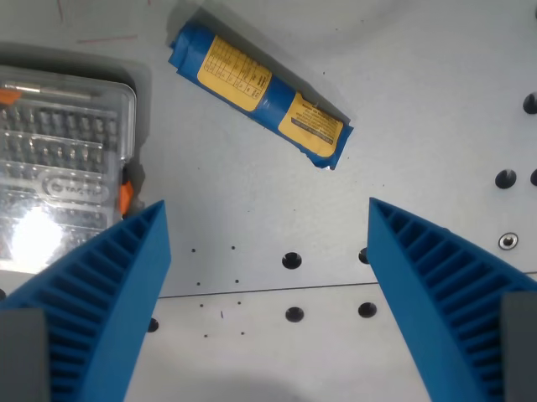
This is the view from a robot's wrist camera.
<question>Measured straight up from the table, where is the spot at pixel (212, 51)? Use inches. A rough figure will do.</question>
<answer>1</answer>
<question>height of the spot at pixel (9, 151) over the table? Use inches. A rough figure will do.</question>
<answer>1</answer>
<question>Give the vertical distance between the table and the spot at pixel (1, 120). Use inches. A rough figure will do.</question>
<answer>1</answer>
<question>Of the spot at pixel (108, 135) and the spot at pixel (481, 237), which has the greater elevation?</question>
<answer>spot at pixel (108, 135)</answer>
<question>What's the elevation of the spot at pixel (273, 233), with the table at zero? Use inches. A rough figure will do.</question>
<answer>0</answer>
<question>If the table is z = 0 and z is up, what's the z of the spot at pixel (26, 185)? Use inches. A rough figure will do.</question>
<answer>1</answer>
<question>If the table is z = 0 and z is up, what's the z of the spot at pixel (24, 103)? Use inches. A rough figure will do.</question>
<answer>1</answer>
